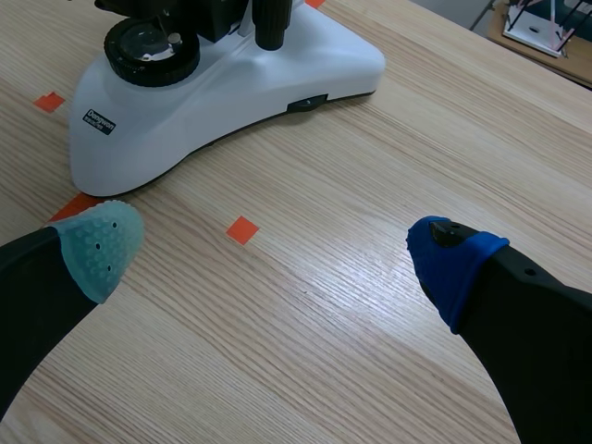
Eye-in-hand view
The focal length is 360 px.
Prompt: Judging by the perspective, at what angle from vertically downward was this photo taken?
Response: ~26°.

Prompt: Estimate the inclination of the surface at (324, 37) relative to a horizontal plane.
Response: ~17°.

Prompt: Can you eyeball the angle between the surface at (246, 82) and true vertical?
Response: ~44°.

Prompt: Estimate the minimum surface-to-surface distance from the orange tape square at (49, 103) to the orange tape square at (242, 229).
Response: ~19.3 centimeters.

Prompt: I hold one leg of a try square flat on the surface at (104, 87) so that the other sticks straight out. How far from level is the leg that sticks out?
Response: ~65°.

